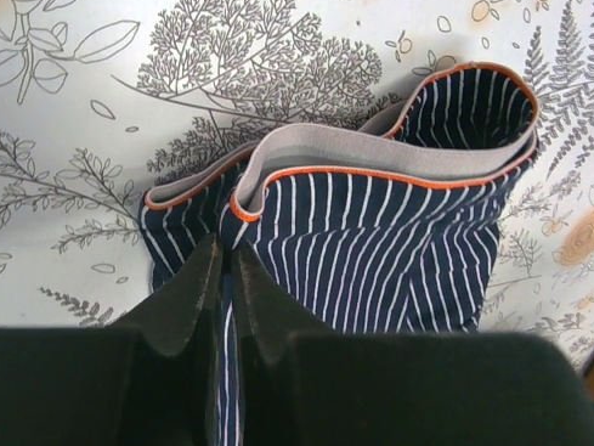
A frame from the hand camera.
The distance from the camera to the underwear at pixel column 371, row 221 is 0.174 m.
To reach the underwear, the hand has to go right.
